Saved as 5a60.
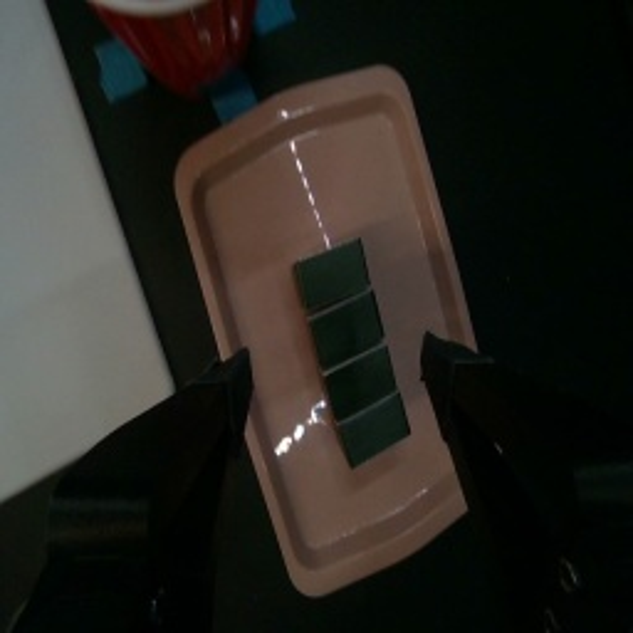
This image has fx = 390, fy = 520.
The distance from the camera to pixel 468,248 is 24.8 cm.
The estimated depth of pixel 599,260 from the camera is 26.6 cm.
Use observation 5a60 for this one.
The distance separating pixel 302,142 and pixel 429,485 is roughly 18.1 cm.
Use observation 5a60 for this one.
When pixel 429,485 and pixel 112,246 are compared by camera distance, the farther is pixel 429,485.
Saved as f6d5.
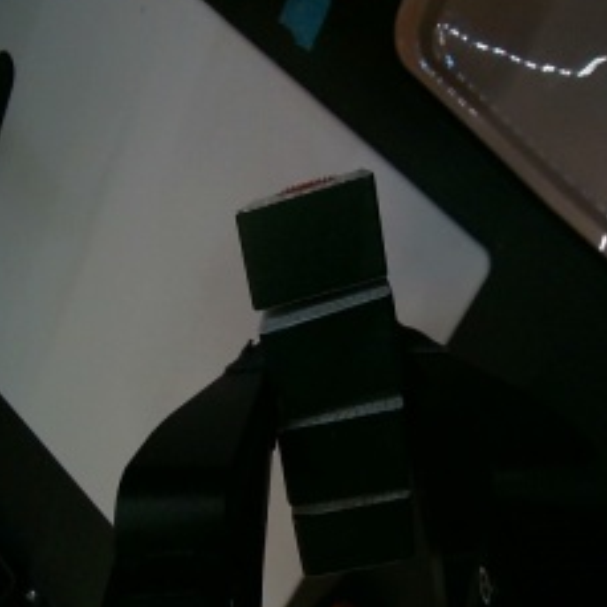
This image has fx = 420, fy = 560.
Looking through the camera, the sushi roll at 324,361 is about 10.3 cm away.
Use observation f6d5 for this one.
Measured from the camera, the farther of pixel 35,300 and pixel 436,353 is pixel 35,300.
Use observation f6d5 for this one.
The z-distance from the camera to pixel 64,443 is 32.5 cm.
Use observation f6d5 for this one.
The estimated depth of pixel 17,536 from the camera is 35.4 cm.
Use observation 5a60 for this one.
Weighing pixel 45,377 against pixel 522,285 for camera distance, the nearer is pixel 45,377.
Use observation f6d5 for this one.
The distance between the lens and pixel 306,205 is 10.0 cm.
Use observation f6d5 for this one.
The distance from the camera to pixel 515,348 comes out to 21.9 cm.
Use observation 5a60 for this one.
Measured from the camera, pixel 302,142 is 22.4 cm away.
